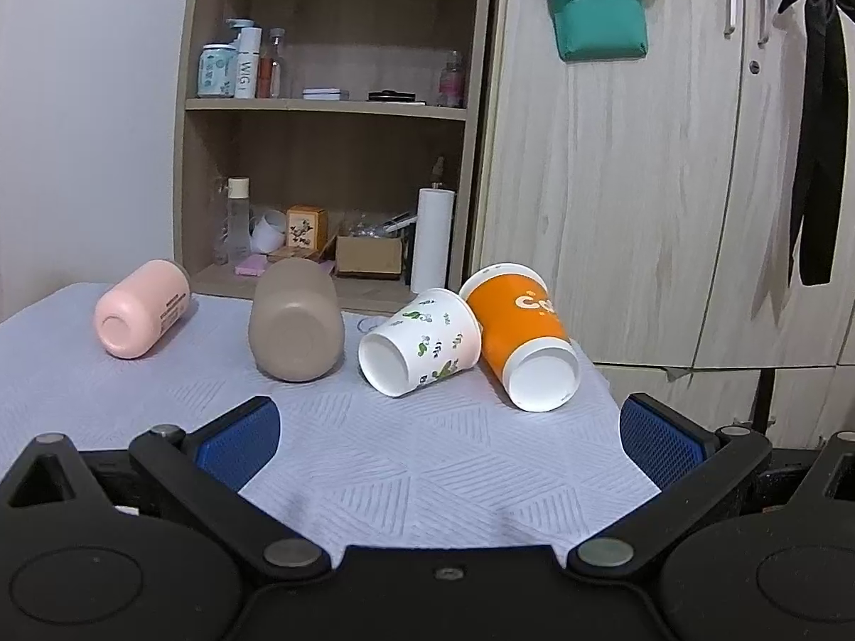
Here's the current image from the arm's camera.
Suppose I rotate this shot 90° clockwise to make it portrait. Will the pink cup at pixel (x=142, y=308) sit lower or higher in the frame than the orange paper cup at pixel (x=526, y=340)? higher
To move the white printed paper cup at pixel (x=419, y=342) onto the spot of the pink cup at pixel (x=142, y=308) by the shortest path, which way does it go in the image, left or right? left
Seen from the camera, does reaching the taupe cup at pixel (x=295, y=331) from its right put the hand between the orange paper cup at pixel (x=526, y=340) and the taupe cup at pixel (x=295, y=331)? yes
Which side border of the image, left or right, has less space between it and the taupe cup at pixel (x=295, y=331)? left
